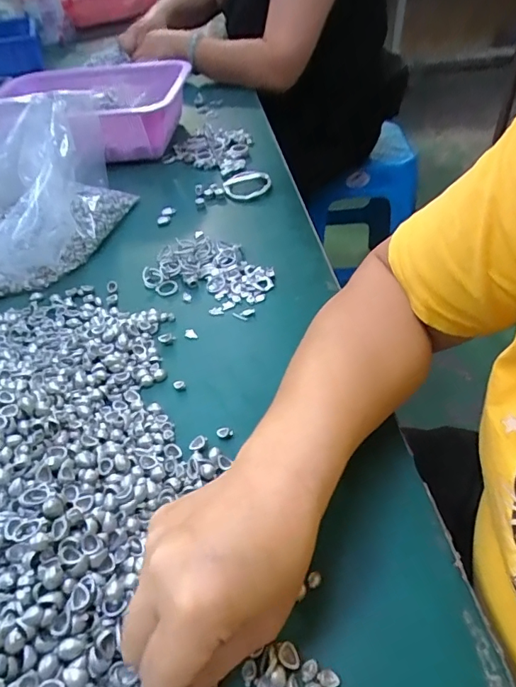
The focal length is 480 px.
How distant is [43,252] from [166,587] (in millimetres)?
390

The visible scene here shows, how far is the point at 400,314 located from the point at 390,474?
4.16 inches

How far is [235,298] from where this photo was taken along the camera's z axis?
45.0 centimetres

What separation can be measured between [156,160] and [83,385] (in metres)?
0.390

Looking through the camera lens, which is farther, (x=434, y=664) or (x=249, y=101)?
(x=249, y=101)

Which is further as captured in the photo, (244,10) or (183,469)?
(244,10)

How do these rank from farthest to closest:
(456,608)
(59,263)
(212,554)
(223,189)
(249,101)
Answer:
(249,101) → (223,189) → (59,263) → (456,608) → (212,554)

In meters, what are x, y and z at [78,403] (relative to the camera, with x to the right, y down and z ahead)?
(-0.137, 0.046, 0.364)

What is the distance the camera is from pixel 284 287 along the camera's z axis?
457 millimetres

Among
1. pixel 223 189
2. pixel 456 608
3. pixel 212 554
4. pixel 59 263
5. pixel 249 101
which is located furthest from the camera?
pixel 249 101

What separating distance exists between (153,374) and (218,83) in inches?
22.93

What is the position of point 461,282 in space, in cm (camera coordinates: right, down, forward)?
(12.0, -3.6, 28.1)

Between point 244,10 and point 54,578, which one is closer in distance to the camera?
point 54,578

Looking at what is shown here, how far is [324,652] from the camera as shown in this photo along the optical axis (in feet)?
0.806

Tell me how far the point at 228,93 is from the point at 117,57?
0.881 feet

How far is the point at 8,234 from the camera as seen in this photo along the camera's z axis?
44.6 centimetres

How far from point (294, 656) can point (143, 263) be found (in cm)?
38.2

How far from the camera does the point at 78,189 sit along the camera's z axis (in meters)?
0.536

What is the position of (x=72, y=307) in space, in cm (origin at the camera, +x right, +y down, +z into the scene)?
(-17.9, -3.5, 46.1)

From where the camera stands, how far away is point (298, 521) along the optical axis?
22.7 cm

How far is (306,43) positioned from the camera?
756 mm

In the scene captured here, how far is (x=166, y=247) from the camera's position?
0.503 m

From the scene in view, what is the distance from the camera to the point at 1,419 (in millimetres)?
321
